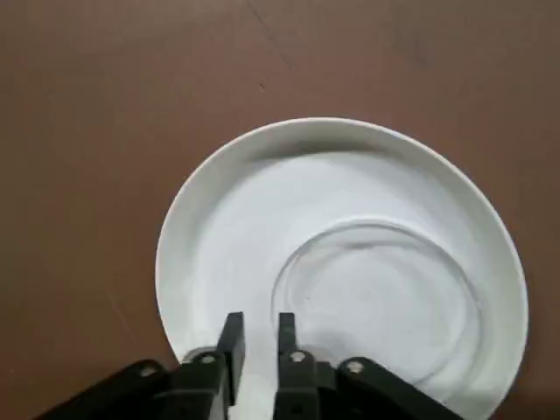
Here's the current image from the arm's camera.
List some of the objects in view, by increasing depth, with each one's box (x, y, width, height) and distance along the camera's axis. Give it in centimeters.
1. clear round lid: [271, 219, 210, 182]; 17.6 cm
2. white plate: [156, 118, 372, 302]; 19.8 cm

